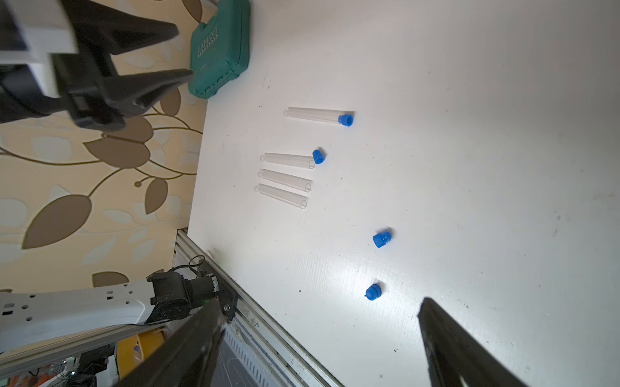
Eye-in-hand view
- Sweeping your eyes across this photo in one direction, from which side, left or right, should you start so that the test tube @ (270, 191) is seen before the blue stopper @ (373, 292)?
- left
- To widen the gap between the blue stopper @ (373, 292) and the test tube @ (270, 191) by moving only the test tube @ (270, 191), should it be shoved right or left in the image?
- left
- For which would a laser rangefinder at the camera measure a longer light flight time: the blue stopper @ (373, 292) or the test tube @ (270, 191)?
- the test tube
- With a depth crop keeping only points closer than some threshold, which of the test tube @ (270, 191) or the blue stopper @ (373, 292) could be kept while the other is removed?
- the blue stopper
